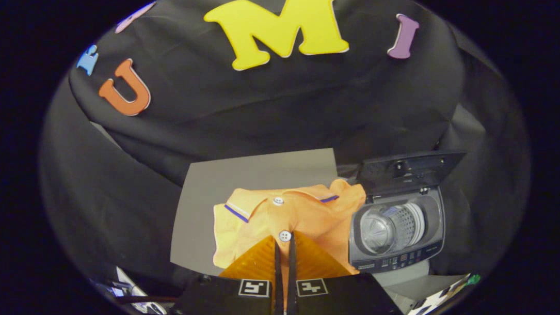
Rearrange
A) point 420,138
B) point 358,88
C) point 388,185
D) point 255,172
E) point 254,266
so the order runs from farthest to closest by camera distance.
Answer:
point 420,138 > point 358,88 > point 388,185 > point 255,172 > point 254,266

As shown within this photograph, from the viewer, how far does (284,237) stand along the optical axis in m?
0.113

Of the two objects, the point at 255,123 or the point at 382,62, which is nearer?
the point at 382,62

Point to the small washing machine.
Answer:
(398, 252)

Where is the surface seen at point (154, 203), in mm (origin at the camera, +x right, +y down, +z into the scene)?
(-819, 317, 797)

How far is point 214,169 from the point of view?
1.233ft

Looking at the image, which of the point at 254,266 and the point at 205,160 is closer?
the point at 254,266

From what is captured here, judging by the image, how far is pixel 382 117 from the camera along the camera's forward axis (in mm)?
720

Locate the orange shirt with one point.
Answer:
[307,218]

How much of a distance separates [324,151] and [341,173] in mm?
931

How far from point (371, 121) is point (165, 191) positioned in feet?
4.434

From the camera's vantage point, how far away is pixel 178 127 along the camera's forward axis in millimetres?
676

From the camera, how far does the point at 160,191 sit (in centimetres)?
87.0

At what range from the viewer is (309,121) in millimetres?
744

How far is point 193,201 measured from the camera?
33.3cm

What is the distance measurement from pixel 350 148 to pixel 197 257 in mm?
983

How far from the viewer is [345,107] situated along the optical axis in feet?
2.182

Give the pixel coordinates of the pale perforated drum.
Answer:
[391,228]

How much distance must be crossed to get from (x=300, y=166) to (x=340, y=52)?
0.440 metres

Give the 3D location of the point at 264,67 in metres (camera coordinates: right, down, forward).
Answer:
(-0.055, -0.338, 0.463)
